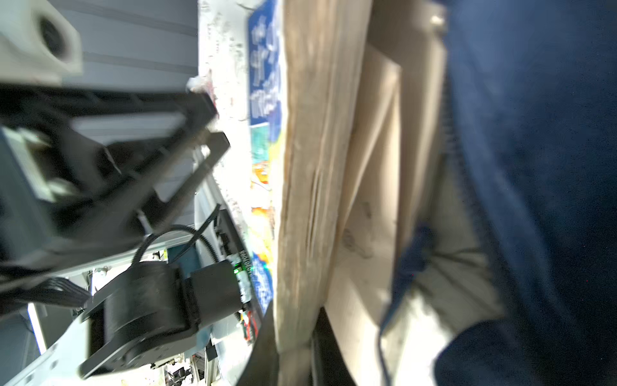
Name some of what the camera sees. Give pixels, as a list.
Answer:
- zip (449, 140)

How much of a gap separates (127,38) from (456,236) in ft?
1.443

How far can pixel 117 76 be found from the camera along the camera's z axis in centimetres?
33.0

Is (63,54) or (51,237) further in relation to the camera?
(63,54)

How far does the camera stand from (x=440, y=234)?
0.085 metres

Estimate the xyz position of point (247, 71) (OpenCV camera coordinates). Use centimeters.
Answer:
(-4.7, -10.0, 20.0)

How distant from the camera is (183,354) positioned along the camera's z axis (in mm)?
255

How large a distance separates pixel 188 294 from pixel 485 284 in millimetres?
261

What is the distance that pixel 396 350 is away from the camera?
11.1 centimetres

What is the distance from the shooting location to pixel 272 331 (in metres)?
0.073

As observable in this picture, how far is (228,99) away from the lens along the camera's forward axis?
0.822 ft

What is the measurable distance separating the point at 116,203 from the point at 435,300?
0.447 feet

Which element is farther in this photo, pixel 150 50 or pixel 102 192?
pixel 150 50

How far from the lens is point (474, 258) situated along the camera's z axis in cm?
7.7

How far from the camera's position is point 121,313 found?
7.54 inches

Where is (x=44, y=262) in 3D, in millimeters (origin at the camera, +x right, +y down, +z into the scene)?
(-91, 25, 78)

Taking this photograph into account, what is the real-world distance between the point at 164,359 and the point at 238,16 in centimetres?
32.3

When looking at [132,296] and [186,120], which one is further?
[132,296]
